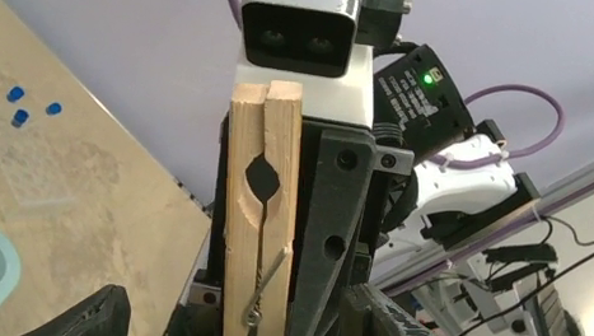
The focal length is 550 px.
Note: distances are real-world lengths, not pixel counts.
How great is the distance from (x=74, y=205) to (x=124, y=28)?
299mm

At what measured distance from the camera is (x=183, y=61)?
0.838 meters

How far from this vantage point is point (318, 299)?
0.636ft

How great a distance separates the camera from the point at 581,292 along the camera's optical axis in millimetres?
2641

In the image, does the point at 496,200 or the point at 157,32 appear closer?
the point at 496,200

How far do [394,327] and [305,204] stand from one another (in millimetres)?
102

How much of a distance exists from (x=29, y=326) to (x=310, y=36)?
18.59 inches

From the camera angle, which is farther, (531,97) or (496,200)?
(531,97)

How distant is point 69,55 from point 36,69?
11.1 centimetres

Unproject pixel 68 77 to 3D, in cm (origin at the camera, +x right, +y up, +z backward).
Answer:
(-34.1, 13.4, -80.4)

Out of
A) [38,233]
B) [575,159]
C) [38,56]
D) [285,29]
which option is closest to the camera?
[285,29]

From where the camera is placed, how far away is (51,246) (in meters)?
0.606

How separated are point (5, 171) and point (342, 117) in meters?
0.525

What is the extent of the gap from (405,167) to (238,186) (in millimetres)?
111

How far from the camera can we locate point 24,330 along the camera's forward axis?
0.521 meters

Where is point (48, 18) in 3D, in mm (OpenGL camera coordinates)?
(-380, 228, -830)

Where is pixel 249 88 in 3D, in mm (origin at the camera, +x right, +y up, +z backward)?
(-11, 19, -131)

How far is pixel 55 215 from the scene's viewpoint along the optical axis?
25.03 inches

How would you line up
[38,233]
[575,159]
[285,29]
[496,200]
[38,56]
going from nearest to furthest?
[285,29], [496,200], [38,233], [38,56], [575,159]

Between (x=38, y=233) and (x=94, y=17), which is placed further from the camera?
(x=94, y=17)

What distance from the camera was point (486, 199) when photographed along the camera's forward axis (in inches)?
20.16

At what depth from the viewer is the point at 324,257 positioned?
0.657 feet

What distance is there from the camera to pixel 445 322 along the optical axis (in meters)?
1.394
